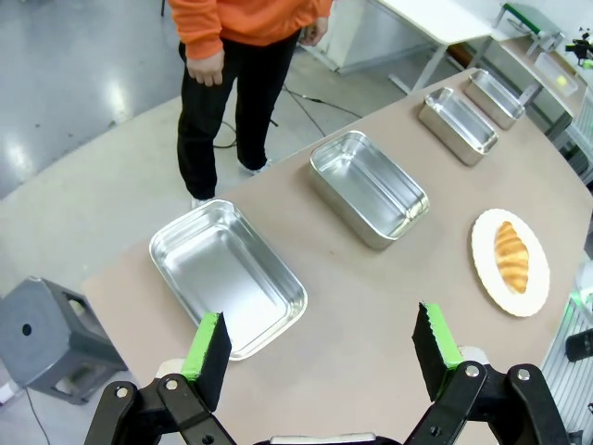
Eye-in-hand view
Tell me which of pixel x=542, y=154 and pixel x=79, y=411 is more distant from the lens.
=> pixel x=79, y=411
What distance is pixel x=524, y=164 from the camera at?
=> 72.8 cm
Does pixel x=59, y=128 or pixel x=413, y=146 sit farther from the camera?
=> pixel x=59, y=128
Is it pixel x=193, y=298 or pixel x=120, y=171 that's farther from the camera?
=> pixel x=120, y=171
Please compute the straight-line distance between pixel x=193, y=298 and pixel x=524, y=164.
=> 83.6 cm
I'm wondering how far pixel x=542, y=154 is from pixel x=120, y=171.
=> 169.9 cm
